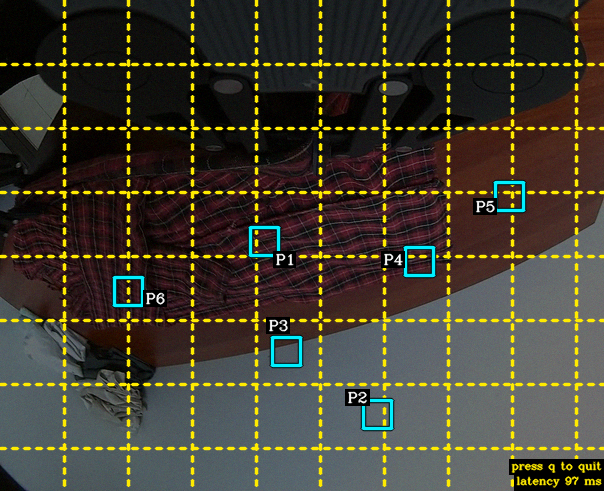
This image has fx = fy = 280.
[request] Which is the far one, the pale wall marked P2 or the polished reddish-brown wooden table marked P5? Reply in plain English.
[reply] the pale wall
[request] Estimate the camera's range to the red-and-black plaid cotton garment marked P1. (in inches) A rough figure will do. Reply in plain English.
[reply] The red-and-black plaid cotton garment marked P1 sits about 16 inches away.
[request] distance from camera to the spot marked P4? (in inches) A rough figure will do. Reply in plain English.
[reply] About 18 inches.
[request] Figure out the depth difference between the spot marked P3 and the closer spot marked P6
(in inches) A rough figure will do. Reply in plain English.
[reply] Just about 10 inches.
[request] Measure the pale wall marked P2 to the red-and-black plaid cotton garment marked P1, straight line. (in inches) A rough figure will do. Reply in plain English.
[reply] Roughly 17 inches.
